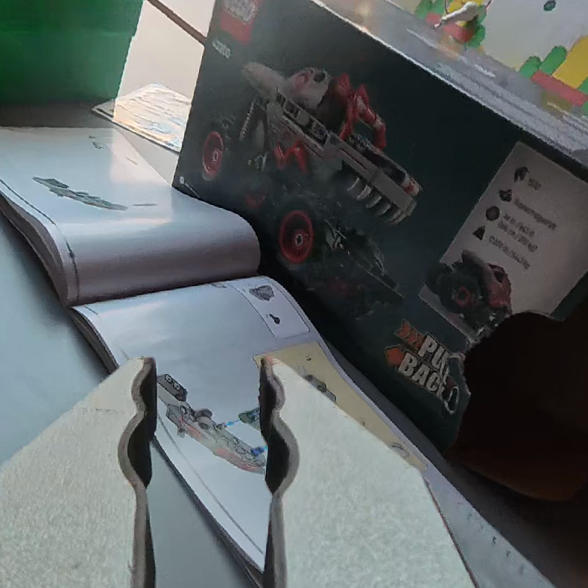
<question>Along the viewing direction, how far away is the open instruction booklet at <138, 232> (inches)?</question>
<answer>13.1</answer>
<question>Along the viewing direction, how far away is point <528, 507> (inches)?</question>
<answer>12.1</answer>
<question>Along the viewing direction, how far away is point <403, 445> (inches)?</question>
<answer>12.1</answer>
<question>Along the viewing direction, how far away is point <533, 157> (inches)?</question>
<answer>10.7</answer>
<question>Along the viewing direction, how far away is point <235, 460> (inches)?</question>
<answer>10.2</answer>
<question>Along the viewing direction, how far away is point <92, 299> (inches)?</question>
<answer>12.1</answer>
